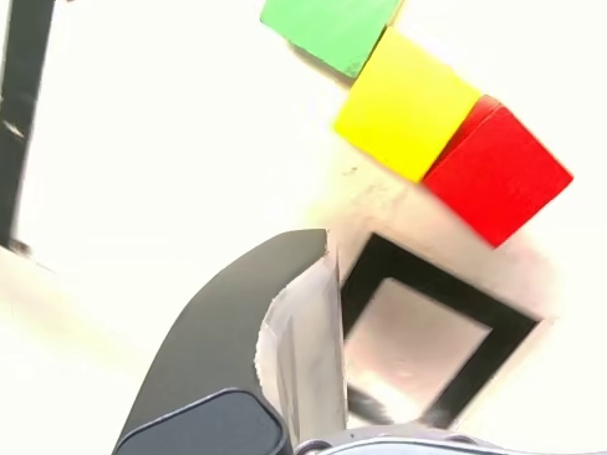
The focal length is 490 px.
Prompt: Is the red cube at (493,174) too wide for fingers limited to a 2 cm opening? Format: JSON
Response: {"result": true}

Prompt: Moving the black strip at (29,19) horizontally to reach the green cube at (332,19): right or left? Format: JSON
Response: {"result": "right"}

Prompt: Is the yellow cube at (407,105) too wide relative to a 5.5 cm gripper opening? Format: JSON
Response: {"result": false}

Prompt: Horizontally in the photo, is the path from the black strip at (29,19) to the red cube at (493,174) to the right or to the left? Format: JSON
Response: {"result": "right"}

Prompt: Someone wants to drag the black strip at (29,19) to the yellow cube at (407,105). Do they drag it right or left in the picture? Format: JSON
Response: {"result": "right"}

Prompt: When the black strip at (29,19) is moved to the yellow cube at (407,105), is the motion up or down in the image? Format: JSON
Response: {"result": "down"}

